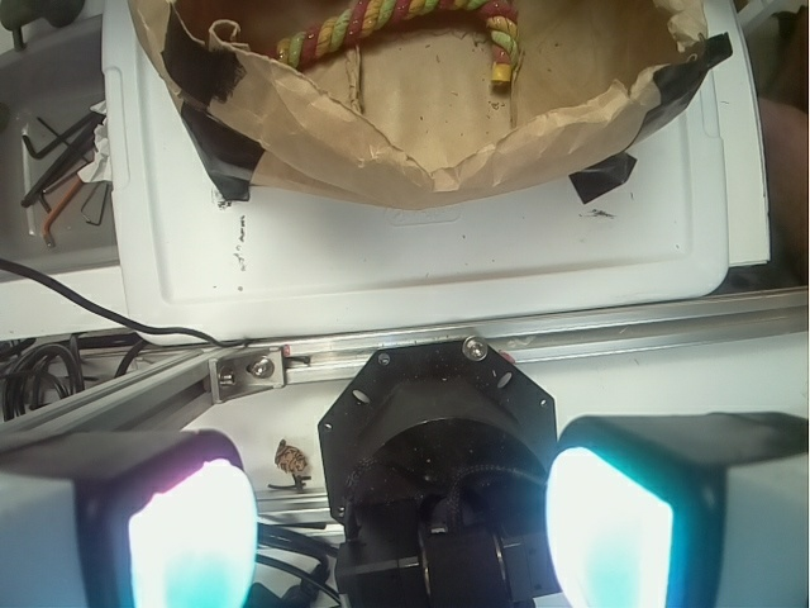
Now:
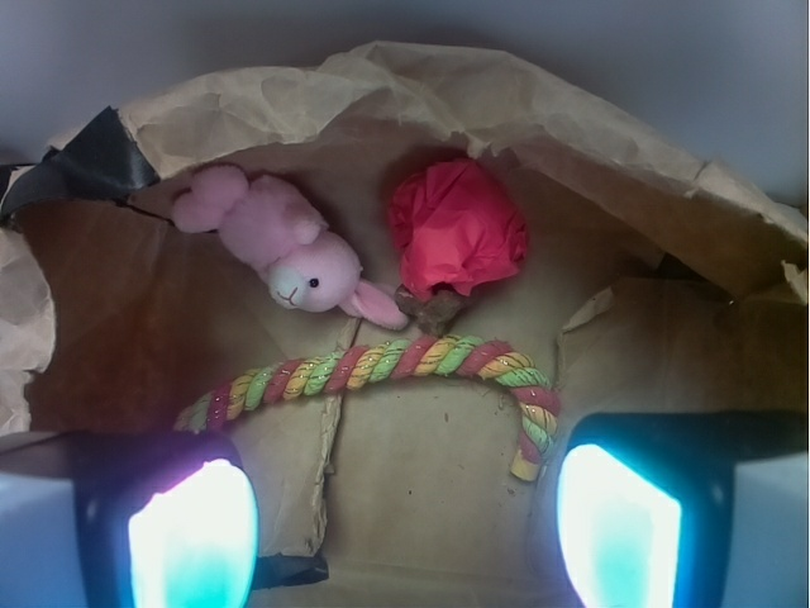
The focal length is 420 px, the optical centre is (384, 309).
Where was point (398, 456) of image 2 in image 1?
[407, 92]
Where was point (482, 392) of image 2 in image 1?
[460, 35]
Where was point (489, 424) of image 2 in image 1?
[471, 61]
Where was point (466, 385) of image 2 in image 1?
[447, 32]
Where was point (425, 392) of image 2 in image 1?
[420, 44]
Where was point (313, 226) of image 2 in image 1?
out of view
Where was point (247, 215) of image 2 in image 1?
out of view
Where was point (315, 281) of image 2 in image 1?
out of view
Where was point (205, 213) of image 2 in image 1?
out of view
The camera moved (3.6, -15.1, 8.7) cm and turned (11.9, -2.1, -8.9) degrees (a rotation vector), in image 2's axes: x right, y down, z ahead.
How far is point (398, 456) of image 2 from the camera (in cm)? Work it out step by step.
Same point in image 1: (407, 92)
Lens distortion: small
With the camera's turn undone = (407, 92) rotated by (-11.9, 2.1, 8.9) degrees = (445, 199)
Parallax in y = 199 - 456 = -257 px
Pixels from centre = 199 - 309 = -110 px
Depth = (focal length × move down - pixels from centre × move ahead) / parallax = (420 × (-15.1) - (-110) × 8.7) / (-257) = (-6342 - (-957)) / (-257) = -5385 / (-257) = 21.0 cm
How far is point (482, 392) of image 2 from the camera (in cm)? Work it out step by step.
Same point in image 1: (460, 35)
Lens distortion: too large to triangulate
Depth ≈ 20.8 cm
